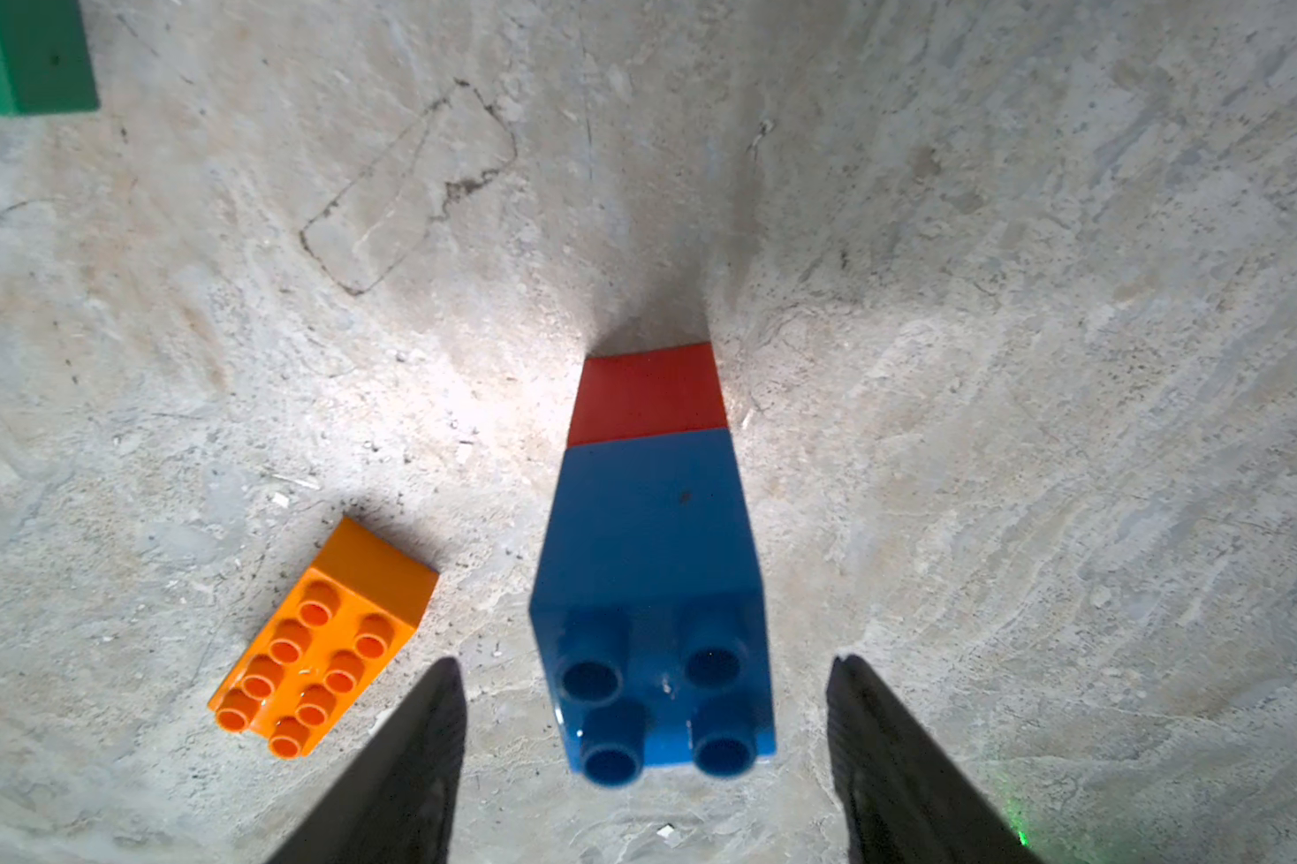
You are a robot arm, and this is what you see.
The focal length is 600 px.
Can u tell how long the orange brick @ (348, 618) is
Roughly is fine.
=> 67 mm.
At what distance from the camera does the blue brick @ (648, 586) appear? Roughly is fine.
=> 80 mm.
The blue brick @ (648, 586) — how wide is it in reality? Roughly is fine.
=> 31 mm.
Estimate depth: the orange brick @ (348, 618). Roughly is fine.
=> 157 mm.
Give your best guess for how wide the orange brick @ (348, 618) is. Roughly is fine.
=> 32 mm.
